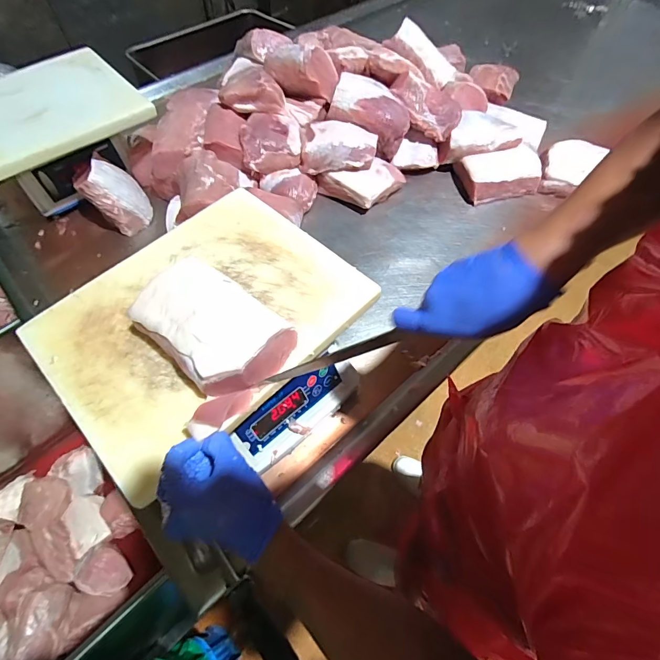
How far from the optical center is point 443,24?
1354 mm

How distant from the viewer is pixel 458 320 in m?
0.34

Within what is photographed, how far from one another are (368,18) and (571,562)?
6.004 feet

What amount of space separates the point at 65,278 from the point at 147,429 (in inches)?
20.27

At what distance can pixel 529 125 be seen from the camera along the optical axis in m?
0.93

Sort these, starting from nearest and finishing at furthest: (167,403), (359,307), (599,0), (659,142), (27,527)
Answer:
(659,142) → (167,403) → (359,307) → (27,527) → (599,0)

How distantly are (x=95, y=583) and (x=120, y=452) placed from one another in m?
0.83

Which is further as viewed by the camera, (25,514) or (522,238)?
(25,514)

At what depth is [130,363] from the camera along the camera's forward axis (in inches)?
18.44

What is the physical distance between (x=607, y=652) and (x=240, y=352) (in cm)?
34.6

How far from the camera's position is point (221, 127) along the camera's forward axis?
0.81m

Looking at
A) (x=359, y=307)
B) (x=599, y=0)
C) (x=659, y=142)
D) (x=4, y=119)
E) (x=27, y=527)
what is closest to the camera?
(x=659, y=142)

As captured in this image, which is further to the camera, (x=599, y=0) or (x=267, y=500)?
(x=599, y=0)

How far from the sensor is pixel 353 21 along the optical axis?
4.772 feet

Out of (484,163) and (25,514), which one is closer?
(484,163)

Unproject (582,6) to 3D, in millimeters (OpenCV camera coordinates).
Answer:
(1244, -1596, 1887)

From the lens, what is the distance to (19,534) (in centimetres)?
105.5

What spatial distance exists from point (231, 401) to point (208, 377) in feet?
0.13

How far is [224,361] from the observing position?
40.0 cm

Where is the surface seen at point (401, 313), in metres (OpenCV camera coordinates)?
(0.072, -0.016, 0.385)

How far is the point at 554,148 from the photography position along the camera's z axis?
88.5cm

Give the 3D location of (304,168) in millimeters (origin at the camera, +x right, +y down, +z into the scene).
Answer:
(-56, -349, 824)

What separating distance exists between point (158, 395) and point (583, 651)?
1.389 ft
